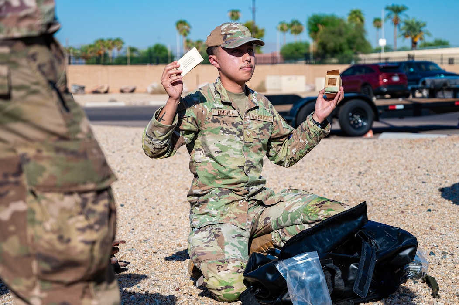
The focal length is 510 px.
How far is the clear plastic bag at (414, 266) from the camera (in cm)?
343.8
